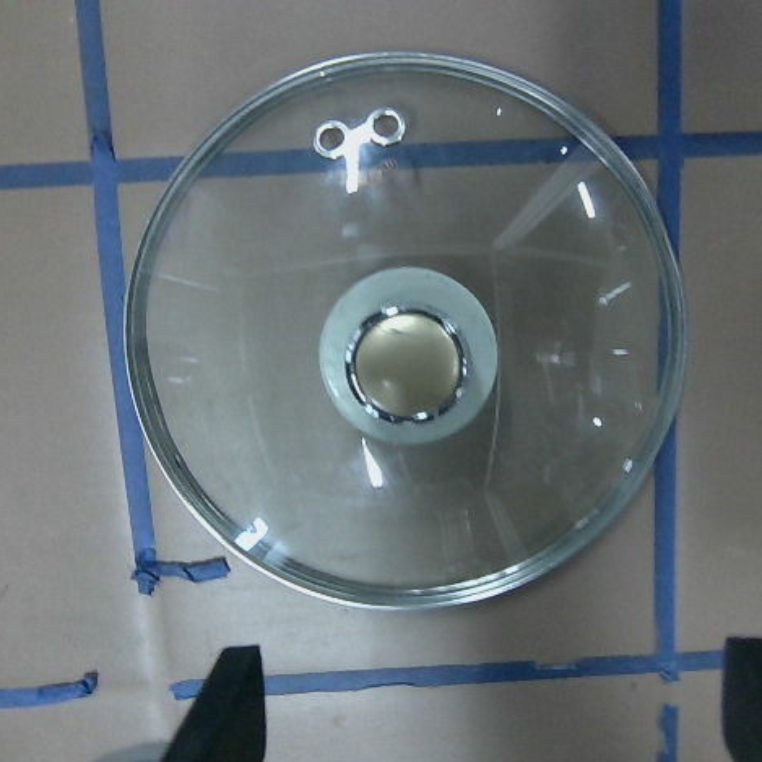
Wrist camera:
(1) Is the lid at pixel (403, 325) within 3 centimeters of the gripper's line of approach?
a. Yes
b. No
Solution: b.
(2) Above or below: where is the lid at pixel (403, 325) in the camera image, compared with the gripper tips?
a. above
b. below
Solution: a.
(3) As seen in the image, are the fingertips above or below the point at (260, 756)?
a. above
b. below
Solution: a.
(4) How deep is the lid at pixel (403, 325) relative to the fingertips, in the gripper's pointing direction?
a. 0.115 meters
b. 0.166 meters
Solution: a.
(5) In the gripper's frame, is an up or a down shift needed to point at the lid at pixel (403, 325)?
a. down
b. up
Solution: b.
